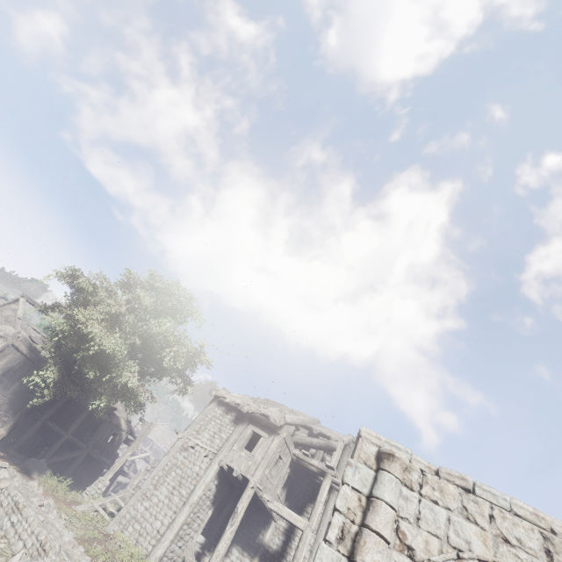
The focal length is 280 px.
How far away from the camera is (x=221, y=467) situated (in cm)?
1425

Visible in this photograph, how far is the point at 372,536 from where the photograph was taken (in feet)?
19.8

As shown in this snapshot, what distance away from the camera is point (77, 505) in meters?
14.3

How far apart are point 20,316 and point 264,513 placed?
2238 cm

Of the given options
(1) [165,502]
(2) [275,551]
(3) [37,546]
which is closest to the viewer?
(3) [37,546]

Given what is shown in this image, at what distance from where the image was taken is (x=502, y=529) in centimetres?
615

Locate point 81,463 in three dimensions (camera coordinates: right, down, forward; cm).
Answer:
(-1721, 1569, 2420)

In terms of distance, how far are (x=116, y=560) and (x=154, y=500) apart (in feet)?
10.3

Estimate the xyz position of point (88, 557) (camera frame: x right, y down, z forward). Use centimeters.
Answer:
(-600, 859, 874)

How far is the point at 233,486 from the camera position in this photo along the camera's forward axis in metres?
16.0

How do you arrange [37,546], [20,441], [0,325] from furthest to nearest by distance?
[0,325] > [20,441] > [37,546]

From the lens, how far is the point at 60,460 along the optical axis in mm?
20641

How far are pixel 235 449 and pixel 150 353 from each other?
28.8 feet

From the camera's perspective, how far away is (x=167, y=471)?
571 inches

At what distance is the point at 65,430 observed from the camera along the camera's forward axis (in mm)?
22828

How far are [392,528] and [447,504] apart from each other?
1.49m

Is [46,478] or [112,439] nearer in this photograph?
[46,478]

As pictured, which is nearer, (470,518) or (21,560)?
(470,518)

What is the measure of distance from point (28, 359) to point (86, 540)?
15.2m

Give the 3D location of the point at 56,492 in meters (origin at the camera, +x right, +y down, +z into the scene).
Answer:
(-11.22, 10.56, 14.05)

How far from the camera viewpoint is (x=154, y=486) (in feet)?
45.8

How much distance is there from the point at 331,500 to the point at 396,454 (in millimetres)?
12095

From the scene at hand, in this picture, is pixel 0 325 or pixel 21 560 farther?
pixel 0 325
